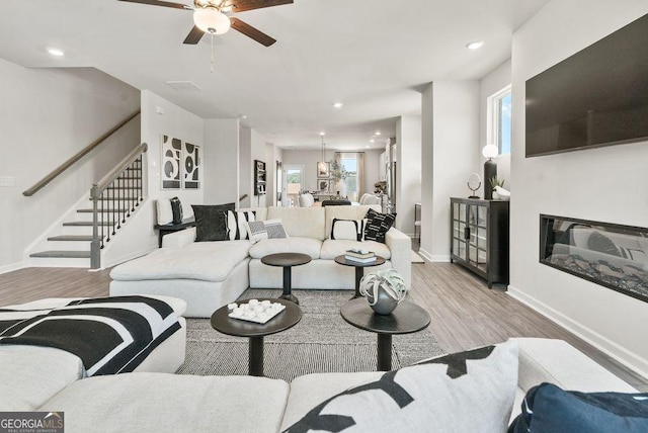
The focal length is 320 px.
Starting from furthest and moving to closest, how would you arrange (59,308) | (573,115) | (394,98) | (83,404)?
(394,98)
(573,115)
(59,308)
(83,404)

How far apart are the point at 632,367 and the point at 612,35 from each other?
2106 millimetres

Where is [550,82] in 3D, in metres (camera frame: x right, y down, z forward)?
(1.87, -1.11, 2.68)

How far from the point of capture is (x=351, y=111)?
6672 mm

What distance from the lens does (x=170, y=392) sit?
0.95 m

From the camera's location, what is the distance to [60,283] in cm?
374

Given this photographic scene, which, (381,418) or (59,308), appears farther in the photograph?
(59,308)

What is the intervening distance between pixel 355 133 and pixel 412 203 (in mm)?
3155

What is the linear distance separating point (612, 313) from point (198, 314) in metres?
3.06

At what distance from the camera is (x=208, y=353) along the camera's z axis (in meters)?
2.17

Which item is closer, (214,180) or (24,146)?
(24,146)

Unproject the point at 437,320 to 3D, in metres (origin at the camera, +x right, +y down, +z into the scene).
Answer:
(0.96, 0.88, 2.74)

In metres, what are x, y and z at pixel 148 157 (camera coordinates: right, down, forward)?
(-2.91, -0.98, 5.37)

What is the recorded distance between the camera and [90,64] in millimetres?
4152

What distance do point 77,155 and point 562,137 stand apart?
21.0ft

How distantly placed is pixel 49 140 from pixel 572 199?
6.52 m

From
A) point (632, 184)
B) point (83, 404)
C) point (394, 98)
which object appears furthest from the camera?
point (394, 98)

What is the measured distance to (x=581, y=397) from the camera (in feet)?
1.70

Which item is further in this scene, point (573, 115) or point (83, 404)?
point (573, 115)

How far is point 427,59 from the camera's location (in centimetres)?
401

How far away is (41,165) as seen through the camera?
4699 mm

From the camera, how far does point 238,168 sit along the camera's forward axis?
7.47m

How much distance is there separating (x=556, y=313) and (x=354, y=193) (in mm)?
10083
